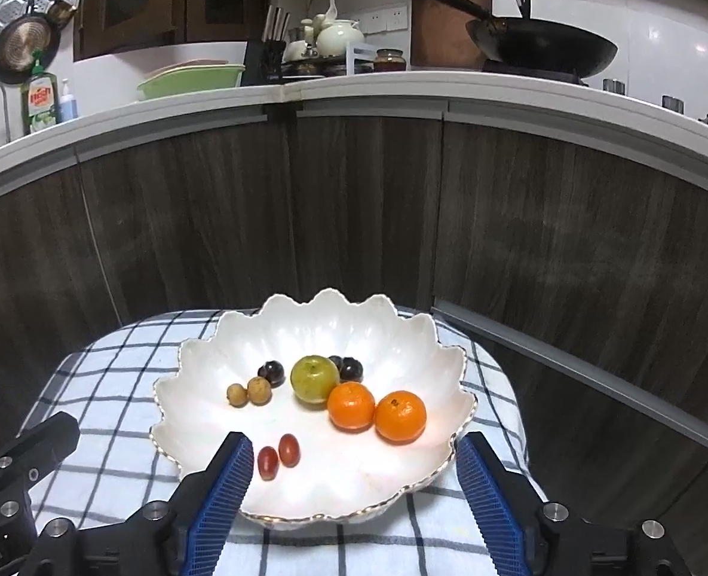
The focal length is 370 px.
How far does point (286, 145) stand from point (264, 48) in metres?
0.520

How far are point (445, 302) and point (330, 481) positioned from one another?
1.401ft

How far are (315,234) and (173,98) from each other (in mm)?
426

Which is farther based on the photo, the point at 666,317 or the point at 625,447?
the point at 625,447

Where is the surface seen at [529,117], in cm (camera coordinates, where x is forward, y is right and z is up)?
(42.0, 23.3, 23.7)

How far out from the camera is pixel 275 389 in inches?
14.71

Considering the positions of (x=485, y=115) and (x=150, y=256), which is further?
(x=150, y=256)

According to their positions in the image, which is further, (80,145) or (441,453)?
(80,145)

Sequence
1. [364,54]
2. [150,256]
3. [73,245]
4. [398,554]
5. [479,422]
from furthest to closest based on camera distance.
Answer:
1. [364,54]
2. [150,256]
3. [73,245]
4. [479,422]
5. [398,554]

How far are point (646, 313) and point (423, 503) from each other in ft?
1.292

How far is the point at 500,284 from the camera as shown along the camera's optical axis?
54.6 centimetres

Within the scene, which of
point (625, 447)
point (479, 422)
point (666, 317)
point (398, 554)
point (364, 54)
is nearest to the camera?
point (398, 554)

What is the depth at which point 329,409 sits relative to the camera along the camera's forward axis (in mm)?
323

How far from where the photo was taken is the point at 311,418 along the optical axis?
337 mm

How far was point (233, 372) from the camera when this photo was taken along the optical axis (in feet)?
1.240

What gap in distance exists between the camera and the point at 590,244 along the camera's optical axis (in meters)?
0.422

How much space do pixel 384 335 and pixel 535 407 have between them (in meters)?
0.362

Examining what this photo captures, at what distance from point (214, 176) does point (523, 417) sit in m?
0.741

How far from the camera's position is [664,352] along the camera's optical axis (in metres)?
0.373

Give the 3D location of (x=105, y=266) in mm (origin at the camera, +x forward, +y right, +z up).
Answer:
(551, -443, 53)

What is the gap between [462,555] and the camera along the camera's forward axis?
20.8 centimetres

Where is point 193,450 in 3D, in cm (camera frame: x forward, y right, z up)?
(27.2, -13.9, -13.6)

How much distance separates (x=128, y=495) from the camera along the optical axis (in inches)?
9.81
